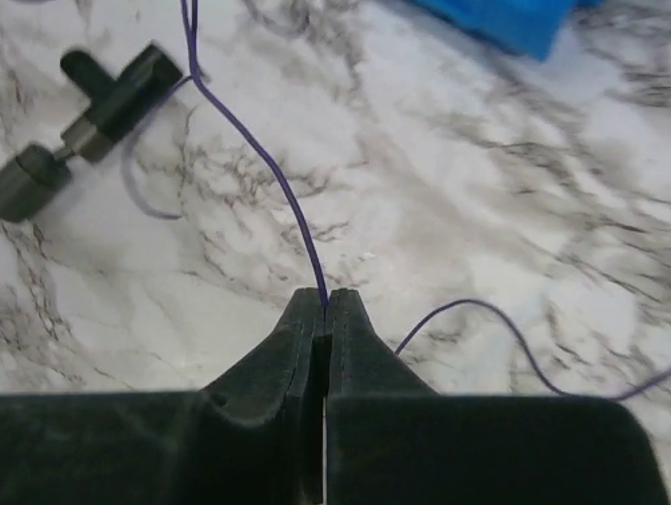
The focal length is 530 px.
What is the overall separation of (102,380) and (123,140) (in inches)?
5.34

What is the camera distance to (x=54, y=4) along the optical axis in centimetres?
34.5

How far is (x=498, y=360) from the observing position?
0.243 m

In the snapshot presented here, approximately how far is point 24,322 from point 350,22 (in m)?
0.249

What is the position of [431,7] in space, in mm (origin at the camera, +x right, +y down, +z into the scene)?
(56, -142, 296)

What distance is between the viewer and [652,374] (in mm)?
230

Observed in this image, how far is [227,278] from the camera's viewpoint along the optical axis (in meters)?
0.277

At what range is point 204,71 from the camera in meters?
0.311

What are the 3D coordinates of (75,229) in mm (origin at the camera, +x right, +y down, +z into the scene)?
(-147, -13, 300)

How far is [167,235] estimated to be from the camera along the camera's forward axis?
0.288 m

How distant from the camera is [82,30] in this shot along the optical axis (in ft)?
1.101

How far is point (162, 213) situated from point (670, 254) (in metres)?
0.261

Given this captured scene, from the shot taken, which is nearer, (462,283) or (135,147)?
(462,283)

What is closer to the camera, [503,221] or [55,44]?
[503,221]

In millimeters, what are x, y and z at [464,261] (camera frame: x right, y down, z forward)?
(64, 4, 257)

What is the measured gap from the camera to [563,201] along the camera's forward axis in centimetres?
25.6

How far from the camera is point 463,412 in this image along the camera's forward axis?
1.30 inches

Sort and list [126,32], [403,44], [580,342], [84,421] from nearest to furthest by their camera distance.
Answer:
[84,421], [580,342], [403,44], [126,32]

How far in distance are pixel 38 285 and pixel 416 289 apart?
20.9 centimetres

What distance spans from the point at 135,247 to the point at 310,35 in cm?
15.8

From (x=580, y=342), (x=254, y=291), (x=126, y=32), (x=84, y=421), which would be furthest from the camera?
(x=126, y=32)

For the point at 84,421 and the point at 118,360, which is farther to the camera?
the point at 118,360

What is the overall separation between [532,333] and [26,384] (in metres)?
0.261
